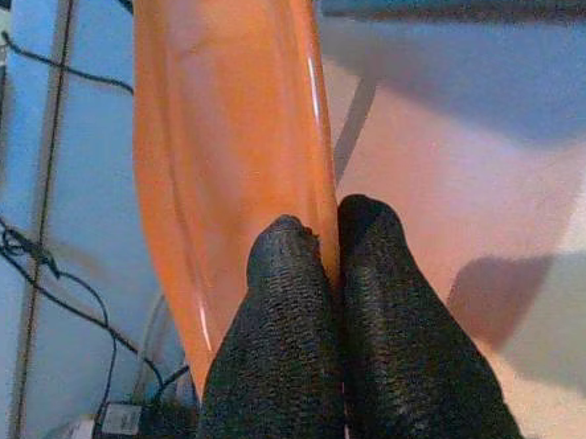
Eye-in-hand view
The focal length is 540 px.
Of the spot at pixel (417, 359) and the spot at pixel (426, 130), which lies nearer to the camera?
The spot at pixel (417, 359) is closest.

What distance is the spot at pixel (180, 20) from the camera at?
7.8 inches or so.

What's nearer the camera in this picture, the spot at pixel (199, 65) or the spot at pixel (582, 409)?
The spot at pixel (582, 409), I think.

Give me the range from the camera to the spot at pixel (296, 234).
Somewhere near 3.3 inches.

